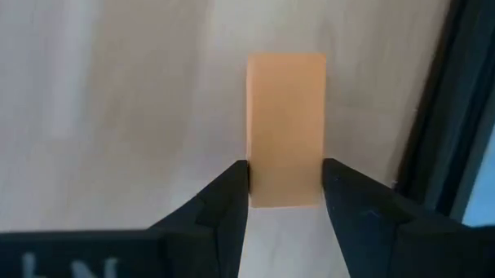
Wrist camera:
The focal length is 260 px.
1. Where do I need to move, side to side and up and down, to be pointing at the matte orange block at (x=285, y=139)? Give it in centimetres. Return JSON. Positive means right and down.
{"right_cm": -0.1, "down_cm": -1.9}
